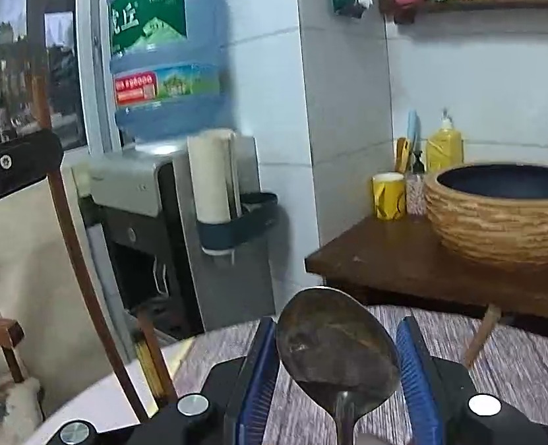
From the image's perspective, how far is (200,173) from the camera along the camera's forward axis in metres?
0.760

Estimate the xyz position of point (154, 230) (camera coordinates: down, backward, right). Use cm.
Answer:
(1.6, -81.6, -24.8)

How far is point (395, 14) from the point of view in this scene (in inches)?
38.14

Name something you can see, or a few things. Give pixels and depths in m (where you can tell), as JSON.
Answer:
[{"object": "water dispenser", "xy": [166, 196]}, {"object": "metal spoon", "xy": [337, 351], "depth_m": 0.110}, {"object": "woven basin", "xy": [512, 213], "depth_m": 0.581}]

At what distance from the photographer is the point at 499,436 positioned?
0.196 feet

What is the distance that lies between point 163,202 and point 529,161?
0.885m

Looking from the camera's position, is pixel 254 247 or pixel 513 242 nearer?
pixel 513 242

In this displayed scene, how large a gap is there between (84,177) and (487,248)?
3.049ft

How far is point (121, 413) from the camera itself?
0.450 metres

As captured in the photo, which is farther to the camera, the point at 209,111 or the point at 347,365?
the point at 209,111

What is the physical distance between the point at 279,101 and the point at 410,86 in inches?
16.86

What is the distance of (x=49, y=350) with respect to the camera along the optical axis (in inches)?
35.51

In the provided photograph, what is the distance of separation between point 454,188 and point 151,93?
68.9 cm

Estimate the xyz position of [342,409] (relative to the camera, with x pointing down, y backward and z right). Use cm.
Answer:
(5.5, -10.9, 1.9)

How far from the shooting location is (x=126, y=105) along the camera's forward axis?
81.8 centimetres

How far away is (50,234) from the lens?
90.5cm

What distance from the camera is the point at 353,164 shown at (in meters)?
0.982

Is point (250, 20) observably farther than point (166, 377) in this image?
Yes
